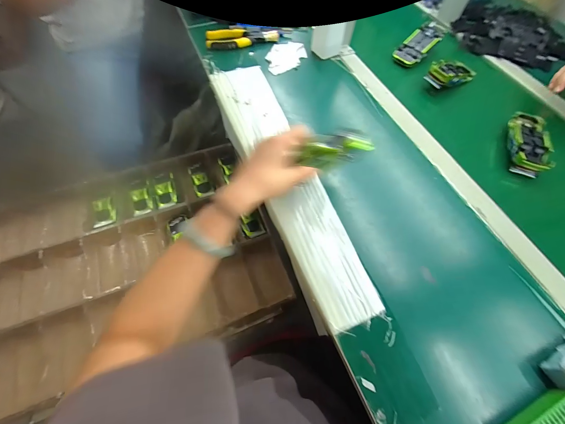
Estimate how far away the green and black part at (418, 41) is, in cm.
58.8
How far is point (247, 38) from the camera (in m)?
0.580
